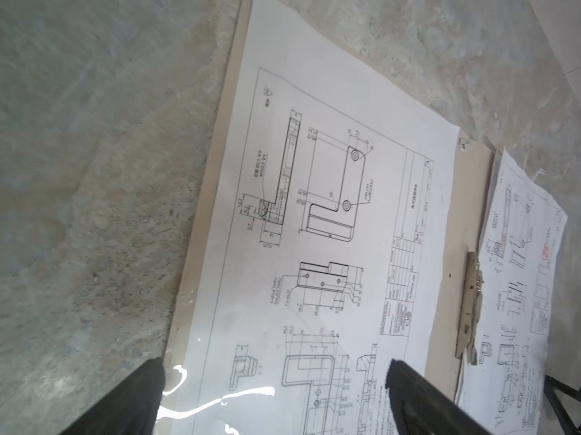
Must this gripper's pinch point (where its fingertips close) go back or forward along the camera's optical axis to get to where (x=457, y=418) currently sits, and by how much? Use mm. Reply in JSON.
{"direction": "back", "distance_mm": 28}

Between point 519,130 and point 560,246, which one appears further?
point 560,246

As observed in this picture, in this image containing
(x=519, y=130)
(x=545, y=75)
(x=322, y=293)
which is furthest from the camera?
(x=545, y=75)

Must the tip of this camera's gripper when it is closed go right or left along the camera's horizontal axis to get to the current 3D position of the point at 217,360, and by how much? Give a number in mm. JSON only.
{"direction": "left", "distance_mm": 35}

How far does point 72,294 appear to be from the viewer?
10.1cm

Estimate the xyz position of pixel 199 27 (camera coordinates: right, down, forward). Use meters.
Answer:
(-0.049, -0.096, 0.134)

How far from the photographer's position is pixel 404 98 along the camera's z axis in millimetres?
216

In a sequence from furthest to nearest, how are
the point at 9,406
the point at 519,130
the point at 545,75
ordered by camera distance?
the point at 545,75 → the point at 519,130 → the point at 9,406

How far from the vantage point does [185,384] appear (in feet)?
0.400

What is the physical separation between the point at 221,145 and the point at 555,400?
535mm

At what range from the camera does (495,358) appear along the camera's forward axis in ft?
0.943

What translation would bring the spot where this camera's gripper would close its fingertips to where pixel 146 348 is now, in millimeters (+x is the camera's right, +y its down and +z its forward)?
(-66, 5, 23)

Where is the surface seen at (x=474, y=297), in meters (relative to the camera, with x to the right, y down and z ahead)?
(0.188, 0.077, 0.255)

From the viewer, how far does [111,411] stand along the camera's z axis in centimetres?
5.9

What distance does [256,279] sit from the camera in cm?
14.4

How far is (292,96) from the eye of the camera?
161 mm

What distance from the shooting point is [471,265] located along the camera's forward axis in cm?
26.0

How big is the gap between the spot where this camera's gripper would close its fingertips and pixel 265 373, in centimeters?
6.5

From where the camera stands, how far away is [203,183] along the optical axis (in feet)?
0.430

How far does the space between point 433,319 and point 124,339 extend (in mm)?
247

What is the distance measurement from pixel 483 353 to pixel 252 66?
349 mm

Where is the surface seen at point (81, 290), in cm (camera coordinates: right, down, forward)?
(-9.5, 3.1, 10.3)

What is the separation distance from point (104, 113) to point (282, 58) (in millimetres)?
105

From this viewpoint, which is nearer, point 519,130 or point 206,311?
point 206,311

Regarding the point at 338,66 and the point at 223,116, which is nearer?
the point at 223,116

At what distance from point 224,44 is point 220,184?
0.074 meters

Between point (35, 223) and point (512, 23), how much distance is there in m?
0.488
